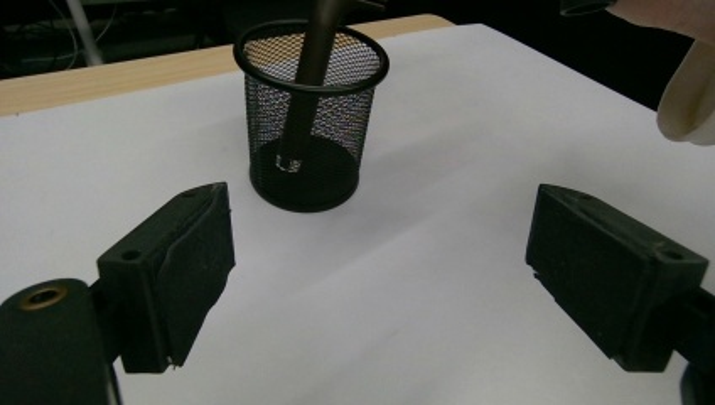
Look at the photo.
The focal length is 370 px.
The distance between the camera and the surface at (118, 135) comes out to 282 mm.
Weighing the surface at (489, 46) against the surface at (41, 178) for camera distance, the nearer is the surface at (41, 178).
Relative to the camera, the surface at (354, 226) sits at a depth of 254 mm.
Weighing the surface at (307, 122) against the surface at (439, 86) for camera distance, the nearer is the surface at (307, 122).
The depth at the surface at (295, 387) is 178 mm.
